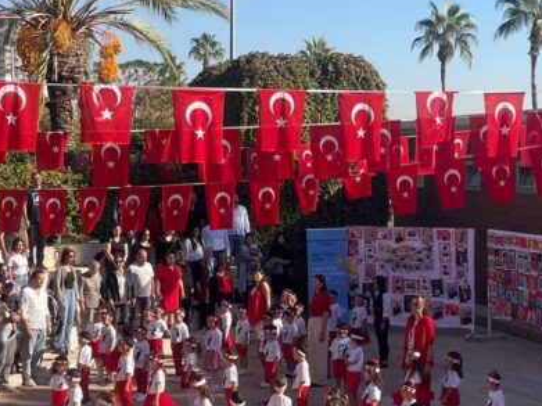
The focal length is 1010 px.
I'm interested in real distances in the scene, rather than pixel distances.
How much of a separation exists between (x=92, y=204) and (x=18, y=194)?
128 cm

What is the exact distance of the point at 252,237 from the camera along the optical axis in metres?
24.0

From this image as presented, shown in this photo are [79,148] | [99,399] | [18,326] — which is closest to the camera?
[99,399]

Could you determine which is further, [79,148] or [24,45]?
[79,148]

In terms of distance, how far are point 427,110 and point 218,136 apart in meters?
2.94

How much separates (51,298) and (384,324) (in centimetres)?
586

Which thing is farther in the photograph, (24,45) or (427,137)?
(24,45)

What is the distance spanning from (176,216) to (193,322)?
5090 mm

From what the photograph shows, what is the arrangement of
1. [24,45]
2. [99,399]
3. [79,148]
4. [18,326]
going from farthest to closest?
[79,148] → [24,45] → [18,326] → [99,399]

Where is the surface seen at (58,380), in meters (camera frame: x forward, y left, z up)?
(14.25, 2.84, -2.40)

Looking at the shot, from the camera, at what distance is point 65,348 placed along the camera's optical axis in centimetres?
1781

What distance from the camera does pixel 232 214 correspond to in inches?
693

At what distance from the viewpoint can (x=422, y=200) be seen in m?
25.2

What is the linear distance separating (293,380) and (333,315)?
225cm

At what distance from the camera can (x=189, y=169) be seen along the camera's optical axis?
81.3 ft

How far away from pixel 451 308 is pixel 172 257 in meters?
5.71

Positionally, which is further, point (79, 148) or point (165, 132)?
point (79, 148)

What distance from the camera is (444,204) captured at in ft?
54.7

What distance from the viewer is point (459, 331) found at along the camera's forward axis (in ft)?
67.5

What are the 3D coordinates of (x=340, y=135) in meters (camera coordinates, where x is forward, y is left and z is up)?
(14.16, -0.99, 0.96)

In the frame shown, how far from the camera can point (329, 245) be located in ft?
68.5

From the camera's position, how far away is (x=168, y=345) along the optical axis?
17.2 metres

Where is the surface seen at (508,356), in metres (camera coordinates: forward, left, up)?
(18.48, -4.42, -2.88)
